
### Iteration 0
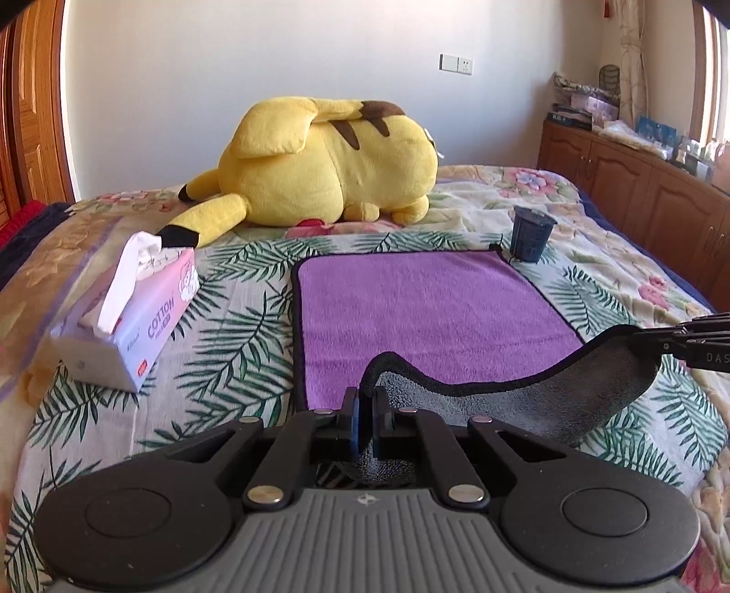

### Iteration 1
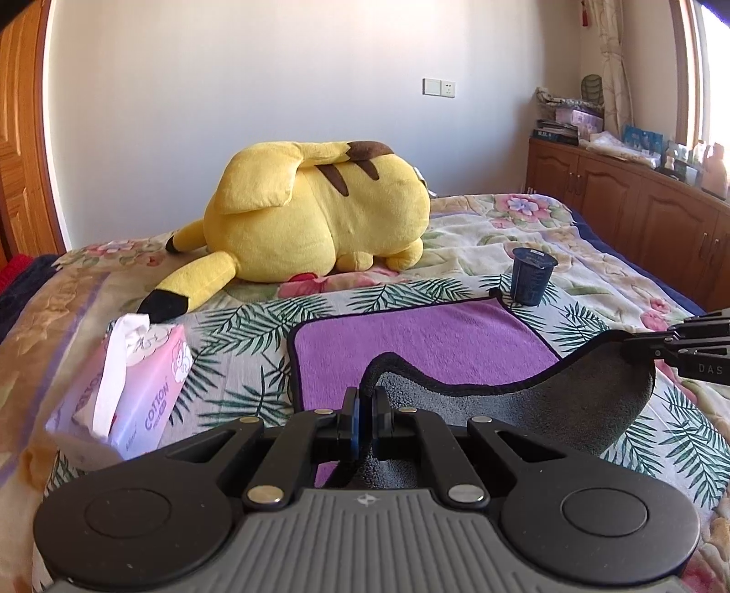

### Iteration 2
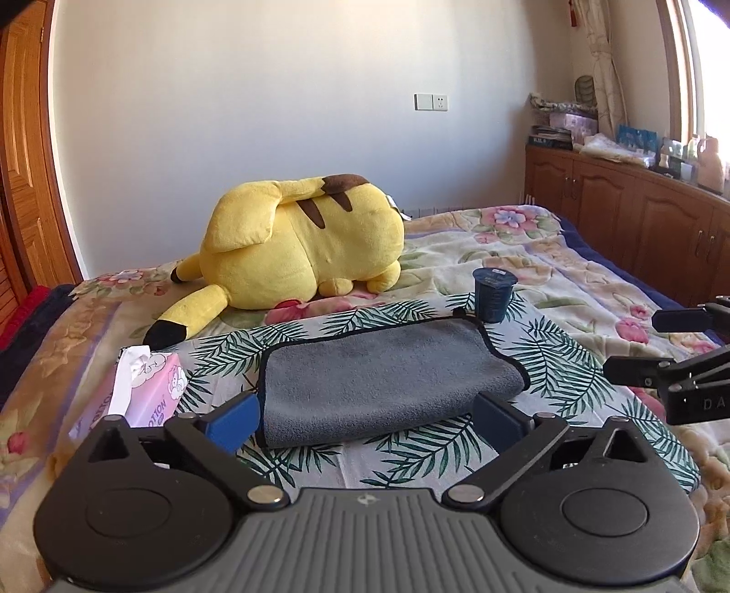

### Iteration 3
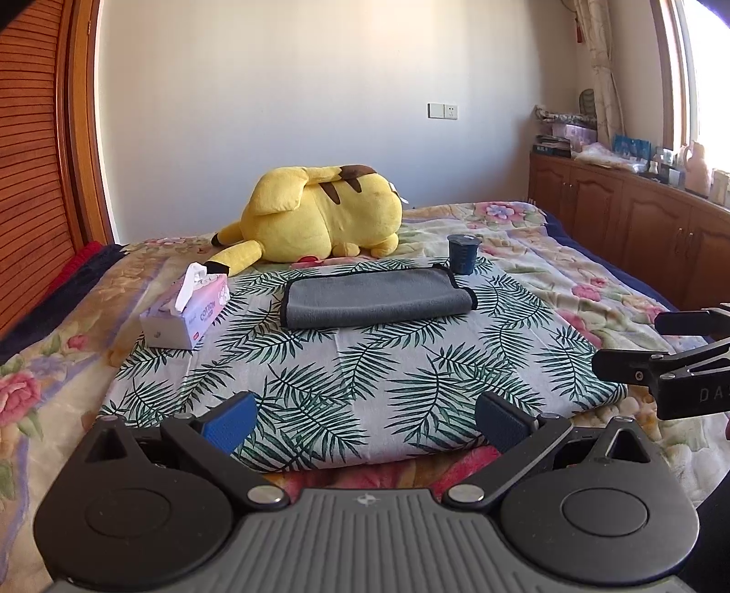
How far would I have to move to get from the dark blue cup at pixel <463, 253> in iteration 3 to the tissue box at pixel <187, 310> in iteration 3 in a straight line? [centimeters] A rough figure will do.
48 cm
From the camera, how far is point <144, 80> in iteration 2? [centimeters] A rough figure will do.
99 cm
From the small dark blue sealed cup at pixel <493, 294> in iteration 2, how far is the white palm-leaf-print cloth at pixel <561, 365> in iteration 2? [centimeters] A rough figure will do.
14 cm
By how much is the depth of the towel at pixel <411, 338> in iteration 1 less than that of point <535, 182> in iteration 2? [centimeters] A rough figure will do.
121 cm
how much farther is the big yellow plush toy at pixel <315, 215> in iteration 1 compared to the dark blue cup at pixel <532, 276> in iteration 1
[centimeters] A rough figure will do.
8 cm
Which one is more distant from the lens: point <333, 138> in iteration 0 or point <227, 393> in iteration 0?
point <333, 138> in iteration 0
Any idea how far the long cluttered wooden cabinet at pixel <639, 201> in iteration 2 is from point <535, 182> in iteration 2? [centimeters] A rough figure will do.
70 cm
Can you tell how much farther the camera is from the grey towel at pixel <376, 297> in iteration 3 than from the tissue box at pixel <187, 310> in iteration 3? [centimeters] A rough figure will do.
11 cm
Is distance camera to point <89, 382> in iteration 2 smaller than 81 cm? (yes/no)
yes
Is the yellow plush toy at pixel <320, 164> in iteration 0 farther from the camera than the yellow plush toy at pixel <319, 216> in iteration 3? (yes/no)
no
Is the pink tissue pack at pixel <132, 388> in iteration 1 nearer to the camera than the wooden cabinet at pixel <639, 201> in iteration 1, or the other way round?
the pink tissue pack
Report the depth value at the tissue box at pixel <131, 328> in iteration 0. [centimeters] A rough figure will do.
21 cm
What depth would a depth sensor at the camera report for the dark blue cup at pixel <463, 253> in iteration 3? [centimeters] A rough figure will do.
61 cm
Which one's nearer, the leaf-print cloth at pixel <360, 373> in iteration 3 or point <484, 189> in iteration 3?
the leaf-print cloth at pixel <360, 373> in iteration 3
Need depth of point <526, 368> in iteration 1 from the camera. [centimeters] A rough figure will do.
32 cm
